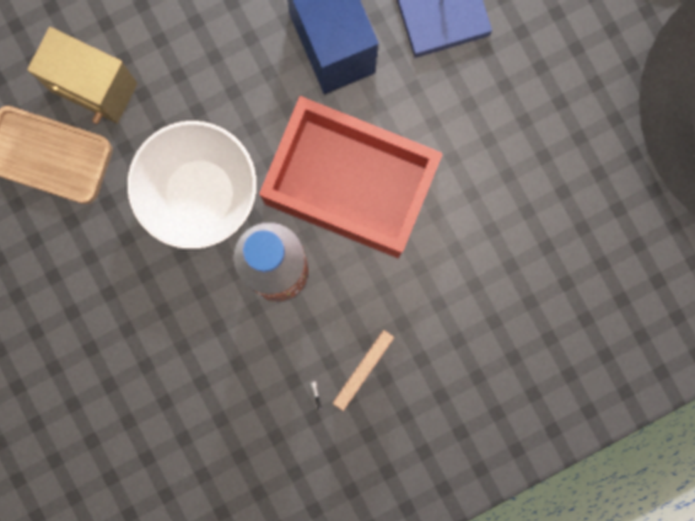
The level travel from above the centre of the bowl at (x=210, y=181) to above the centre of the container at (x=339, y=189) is 5 inches.
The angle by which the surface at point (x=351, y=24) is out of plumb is 90 deg.
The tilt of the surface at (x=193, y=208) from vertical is 90 deg.
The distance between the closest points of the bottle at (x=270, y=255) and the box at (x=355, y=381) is 3 inches.
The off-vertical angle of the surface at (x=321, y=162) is 90 deg.
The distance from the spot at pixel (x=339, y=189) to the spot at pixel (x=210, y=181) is 5 inches.
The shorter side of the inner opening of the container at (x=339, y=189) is 3 inches.
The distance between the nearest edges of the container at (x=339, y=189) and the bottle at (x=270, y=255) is 1 inch.
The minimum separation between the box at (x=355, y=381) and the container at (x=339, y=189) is 3 inches.
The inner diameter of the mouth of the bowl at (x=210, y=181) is 4 inches.
